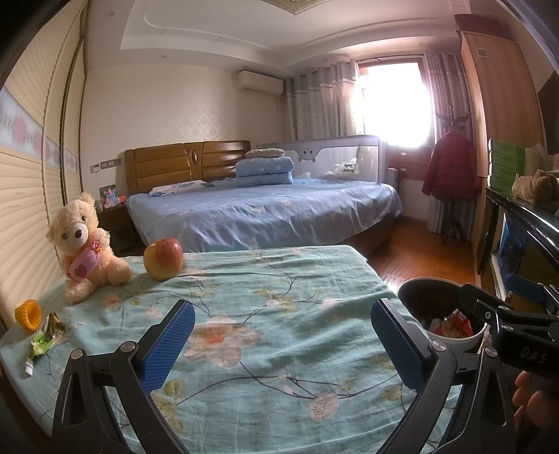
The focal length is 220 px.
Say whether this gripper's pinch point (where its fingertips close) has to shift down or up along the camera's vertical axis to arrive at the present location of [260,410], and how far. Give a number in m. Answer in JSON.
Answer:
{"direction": "down", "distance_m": 0.124}

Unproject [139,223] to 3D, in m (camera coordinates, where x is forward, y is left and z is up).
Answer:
(1.072, 0.850, 0.098)

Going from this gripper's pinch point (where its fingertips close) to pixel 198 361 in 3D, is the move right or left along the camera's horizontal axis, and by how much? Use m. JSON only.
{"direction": "left", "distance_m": 0.100}

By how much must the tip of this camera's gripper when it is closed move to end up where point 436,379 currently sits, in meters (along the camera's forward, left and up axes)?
(-0.088, -0.047, -0.008)

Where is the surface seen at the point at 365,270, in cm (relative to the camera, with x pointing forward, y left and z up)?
(39.8, -16.0, -5.9)

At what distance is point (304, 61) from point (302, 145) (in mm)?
1408

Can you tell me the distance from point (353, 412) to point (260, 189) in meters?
1.500

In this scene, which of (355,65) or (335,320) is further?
(355,65)

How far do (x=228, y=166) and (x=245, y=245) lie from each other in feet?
7.545

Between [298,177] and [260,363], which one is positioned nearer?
[260,363]

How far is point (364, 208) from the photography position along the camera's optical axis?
1180 mm

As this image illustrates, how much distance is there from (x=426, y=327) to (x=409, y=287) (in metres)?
0.104

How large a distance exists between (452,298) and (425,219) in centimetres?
225.1

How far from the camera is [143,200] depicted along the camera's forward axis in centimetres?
141.7

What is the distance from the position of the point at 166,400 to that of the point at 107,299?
284 mm

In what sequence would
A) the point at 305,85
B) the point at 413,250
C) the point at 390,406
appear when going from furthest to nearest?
the point at 305,85 → the point at 413,250 → the point at 390,406

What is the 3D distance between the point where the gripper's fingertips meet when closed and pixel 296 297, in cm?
21.4

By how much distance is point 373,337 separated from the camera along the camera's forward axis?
235 mm

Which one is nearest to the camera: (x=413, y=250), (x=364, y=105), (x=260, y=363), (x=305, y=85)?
(x=260, y=363)

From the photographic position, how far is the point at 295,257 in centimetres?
46.9

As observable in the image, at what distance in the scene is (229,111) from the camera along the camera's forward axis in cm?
250.6

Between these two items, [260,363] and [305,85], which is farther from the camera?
[305,85]

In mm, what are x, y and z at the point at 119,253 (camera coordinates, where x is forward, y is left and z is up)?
(1635, 1576, -130)

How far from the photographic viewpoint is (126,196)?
1833 mm

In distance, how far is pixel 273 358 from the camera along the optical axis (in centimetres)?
21.9

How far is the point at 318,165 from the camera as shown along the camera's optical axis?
222.3 cm

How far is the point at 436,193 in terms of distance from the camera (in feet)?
5.708
